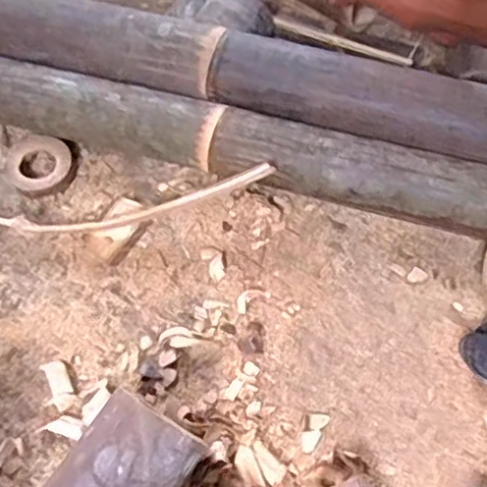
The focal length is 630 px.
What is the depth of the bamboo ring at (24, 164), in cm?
57.0
